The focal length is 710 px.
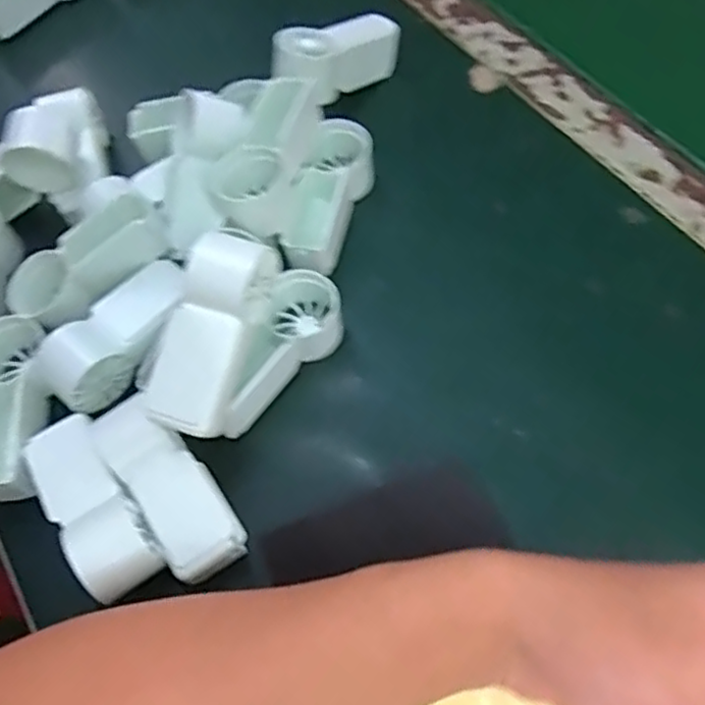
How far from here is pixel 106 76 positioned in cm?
59.1

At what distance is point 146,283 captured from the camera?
39.3cm

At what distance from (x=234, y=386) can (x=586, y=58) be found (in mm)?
432

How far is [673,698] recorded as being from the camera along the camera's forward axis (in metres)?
0.228

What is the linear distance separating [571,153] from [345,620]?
31.7 cm

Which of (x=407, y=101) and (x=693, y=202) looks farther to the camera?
(x=407, y=101)

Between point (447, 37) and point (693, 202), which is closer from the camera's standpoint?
point (693, 202)

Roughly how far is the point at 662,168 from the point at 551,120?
7.5 centimetres

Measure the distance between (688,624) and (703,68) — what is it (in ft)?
1.645

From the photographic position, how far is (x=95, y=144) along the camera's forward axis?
1.460 feet

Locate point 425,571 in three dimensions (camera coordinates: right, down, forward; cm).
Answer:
(2.7, 8.2, 26.7)

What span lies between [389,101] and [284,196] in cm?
12.5

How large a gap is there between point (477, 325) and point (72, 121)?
0.885 ft

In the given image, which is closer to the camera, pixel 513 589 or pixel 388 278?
pixel 513 589

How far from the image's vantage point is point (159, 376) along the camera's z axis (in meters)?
0.319

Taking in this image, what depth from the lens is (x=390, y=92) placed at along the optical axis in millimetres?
474

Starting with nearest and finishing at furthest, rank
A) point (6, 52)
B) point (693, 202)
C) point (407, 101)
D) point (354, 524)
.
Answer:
point (354, 524)
point (693, 202)
point (407, 101)
point (6, 52)

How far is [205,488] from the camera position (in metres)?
0.328

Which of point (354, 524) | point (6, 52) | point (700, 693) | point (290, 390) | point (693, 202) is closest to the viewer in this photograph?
point (700, 693)

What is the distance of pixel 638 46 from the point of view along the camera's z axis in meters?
0.577

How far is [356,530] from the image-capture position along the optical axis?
339 mm

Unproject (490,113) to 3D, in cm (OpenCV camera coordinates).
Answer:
(9.0, -15.6, 46.0)

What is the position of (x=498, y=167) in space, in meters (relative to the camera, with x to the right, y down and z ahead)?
(0.092, -0.116, 0.442)
